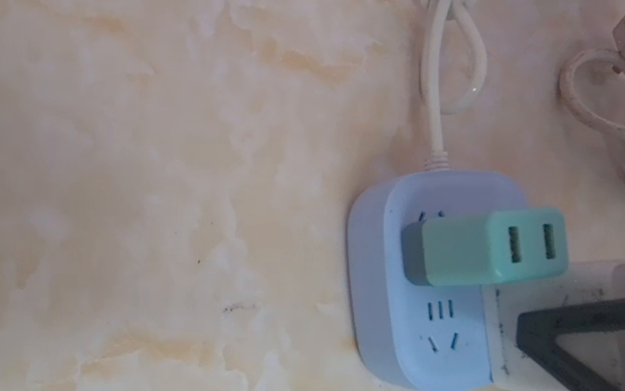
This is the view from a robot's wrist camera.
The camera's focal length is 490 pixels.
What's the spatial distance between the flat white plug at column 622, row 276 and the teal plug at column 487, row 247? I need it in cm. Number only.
5.9
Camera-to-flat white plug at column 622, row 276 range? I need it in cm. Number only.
22.7
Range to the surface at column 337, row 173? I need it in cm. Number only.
26.1
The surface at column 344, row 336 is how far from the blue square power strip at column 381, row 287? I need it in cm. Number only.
3.3
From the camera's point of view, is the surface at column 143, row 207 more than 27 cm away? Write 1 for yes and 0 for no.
0
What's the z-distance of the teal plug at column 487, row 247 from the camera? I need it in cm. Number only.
20.8
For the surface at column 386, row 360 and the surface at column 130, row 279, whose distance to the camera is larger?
surface at column 386, row 360
